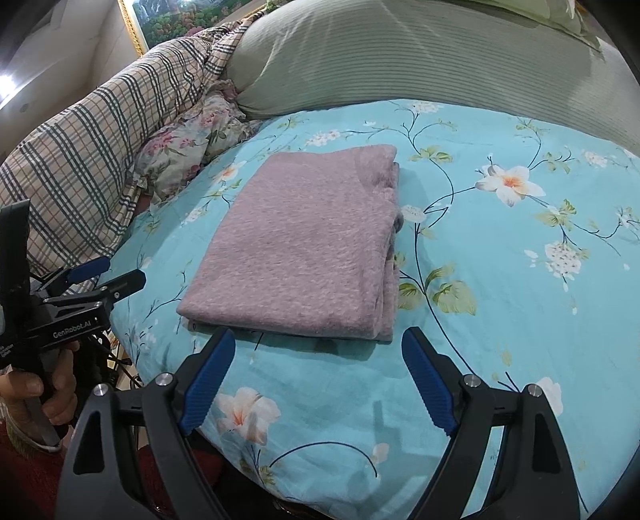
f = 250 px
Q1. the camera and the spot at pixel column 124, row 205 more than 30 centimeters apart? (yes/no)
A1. yes

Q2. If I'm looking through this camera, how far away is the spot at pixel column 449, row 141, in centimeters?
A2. 36.0 centimeters

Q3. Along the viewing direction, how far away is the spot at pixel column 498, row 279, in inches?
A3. 7.4 inches

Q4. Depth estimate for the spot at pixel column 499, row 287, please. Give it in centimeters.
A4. 18.2 centimeters

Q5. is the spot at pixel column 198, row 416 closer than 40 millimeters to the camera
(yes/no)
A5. no

